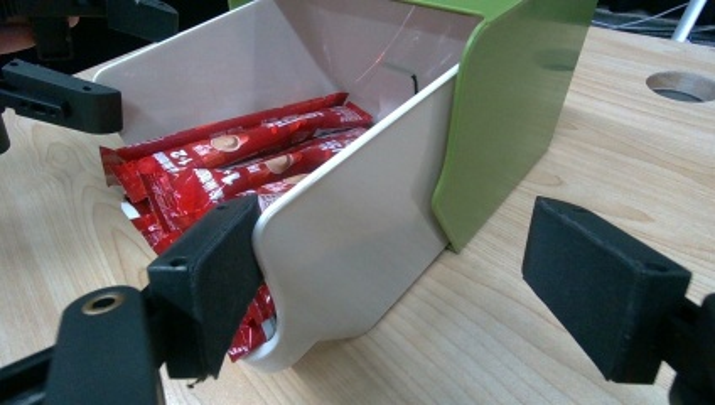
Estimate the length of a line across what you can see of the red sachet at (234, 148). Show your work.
Physical size ≈ 13.3 cm
Endpoints: (122, 184), (358, 109)
Apparent size = √((358 − 122)² + (184 − 109)²) = 248 px
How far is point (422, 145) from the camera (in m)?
0.129
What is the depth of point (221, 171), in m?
0.172
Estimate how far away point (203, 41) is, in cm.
18.4
